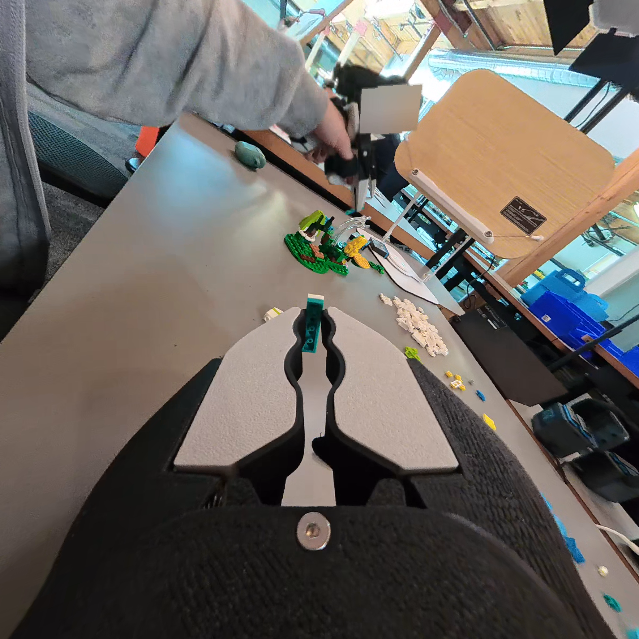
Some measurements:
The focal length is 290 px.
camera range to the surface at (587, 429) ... 43.2cm
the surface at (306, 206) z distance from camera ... 58.0cm
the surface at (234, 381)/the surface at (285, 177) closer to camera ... the surface at (234, 381)
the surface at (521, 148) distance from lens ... 55.7cm
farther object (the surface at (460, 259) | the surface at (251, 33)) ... the surface at (460, 259)
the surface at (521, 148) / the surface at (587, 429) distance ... 49.9cm
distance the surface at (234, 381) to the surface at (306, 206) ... 54.9cm
